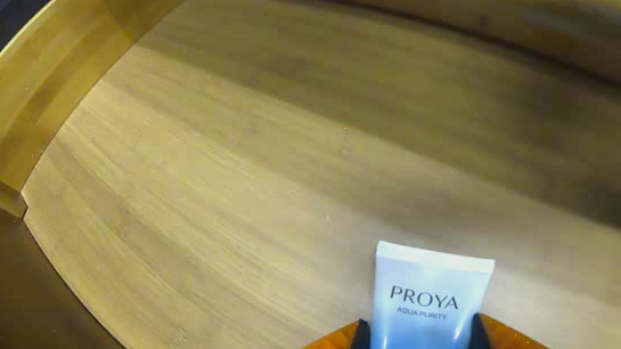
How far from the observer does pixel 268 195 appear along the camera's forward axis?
201 mm

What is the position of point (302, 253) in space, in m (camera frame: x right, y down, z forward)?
(-0.005, 0.044, 0.182)

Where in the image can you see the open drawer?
[54, 83]

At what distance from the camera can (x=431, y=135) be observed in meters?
0.198

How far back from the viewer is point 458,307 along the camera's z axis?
0.414 ft

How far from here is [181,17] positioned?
0.313 meters

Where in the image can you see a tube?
[423, 324]

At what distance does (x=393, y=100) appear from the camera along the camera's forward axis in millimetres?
214

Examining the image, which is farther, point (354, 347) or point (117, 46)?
point (117, 46)

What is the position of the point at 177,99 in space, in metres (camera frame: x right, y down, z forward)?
(-0.099, -0.059, 0.255)

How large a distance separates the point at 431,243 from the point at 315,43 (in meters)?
0.177

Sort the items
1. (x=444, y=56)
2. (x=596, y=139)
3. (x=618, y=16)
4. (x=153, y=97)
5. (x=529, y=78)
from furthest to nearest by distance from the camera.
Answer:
(x=153, y=97)
(x=444, y=56)
(x=529, y=78)
(x=596, y=139)
(x=618, y=16)

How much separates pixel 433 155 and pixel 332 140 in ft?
0.188

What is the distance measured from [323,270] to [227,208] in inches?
2.60

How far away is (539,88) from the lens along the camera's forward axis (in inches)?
7.73

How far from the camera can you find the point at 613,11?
0.220 ft

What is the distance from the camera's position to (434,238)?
0.169m

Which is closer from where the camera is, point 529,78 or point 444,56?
point 529,78

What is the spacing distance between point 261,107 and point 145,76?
4.93 inches
